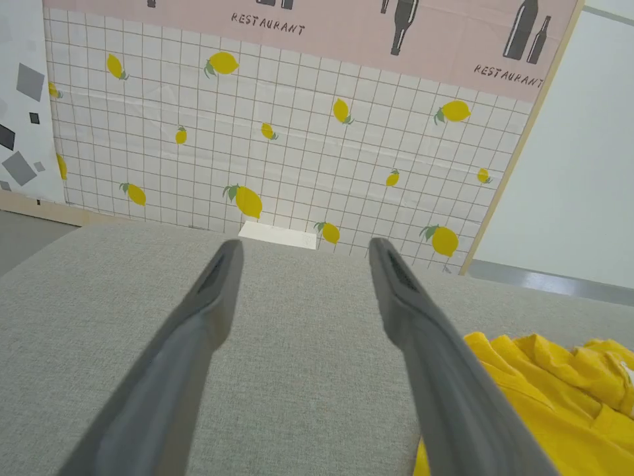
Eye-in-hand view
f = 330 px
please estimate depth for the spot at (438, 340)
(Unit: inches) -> 3.3in
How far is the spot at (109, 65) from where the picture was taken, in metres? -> 0.769m
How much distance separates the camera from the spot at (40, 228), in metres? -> 0.960m
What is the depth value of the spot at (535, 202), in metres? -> 1.129m
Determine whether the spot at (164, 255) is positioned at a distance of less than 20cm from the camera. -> No
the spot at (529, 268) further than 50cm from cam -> Yes
